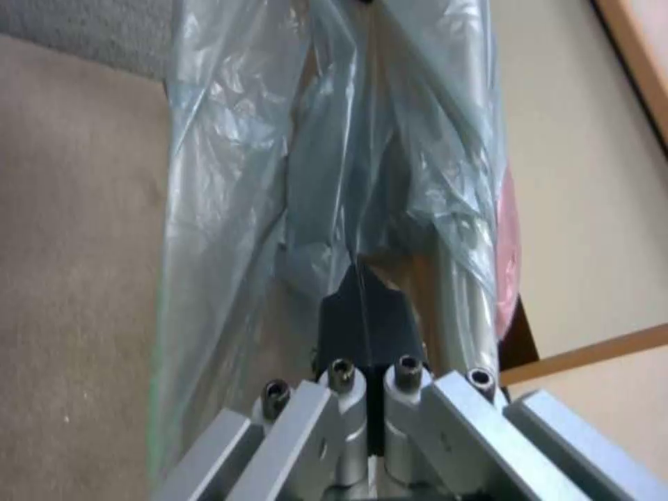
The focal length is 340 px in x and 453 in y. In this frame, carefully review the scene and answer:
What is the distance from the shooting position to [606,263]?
30.3cm

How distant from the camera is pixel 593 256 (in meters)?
0.311

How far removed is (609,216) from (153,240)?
0.471 meters

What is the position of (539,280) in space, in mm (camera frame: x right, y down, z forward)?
(214, 23, 350)

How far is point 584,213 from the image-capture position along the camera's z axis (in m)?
0.315

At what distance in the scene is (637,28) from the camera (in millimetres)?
277

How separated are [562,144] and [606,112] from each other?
38 mm

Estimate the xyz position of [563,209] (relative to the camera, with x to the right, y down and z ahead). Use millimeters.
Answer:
(226, -31, 330)

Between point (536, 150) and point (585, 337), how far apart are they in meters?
0.146

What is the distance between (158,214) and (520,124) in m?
0.424

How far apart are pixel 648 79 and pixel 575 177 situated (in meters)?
0.075

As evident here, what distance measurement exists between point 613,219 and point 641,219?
0.063ft

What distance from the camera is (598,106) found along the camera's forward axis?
304 mm

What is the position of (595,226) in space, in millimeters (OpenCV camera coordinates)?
(240, -17, 308)

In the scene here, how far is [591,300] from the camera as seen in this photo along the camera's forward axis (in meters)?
0.313

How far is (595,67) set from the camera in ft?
1.001

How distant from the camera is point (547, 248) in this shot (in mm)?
343

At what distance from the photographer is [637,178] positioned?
28.3 cm
